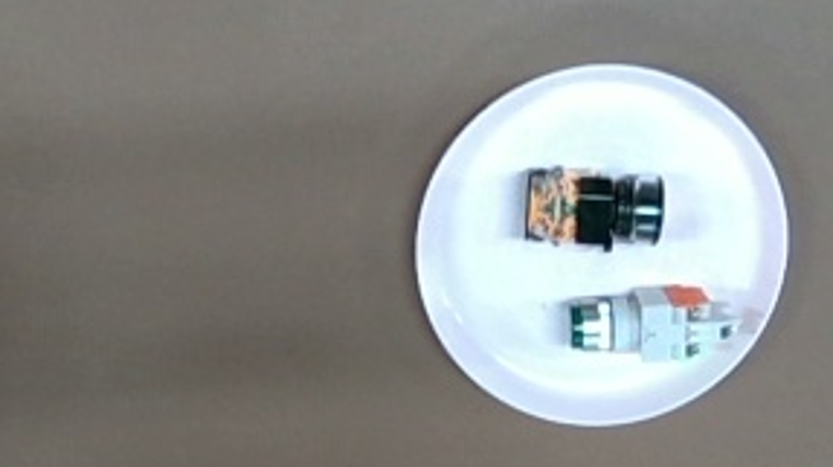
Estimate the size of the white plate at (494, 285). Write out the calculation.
Physical size ≈ 18.4 cm
Edges: (472, 375), (732, 114)
Apparent size = √((732 − 472)² + (375 − 114)²) = 368 px
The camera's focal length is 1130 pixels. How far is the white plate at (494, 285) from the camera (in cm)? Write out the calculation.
Distance from the camera = focal length × physical size / apparent size = 1130 × 18.4 / 368 = 56.5 cm
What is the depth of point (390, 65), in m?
0.558
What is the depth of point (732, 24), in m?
0.543
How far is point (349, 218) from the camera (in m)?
0.583
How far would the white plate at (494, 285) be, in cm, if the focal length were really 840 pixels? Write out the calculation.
Distance from the camera = focal length × physical size / apparent size = 840 × 18.4 / 368 = 42.0 cm
